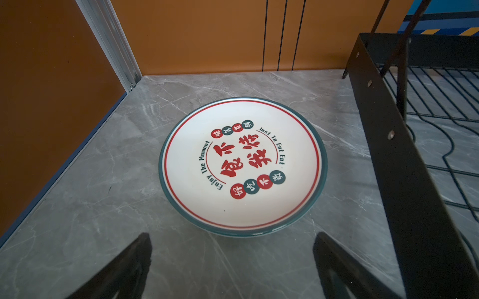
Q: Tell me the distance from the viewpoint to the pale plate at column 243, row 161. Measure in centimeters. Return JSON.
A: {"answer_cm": 21.8}
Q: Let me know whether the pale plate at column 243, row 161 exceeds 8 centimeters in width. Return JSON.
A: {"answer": true}
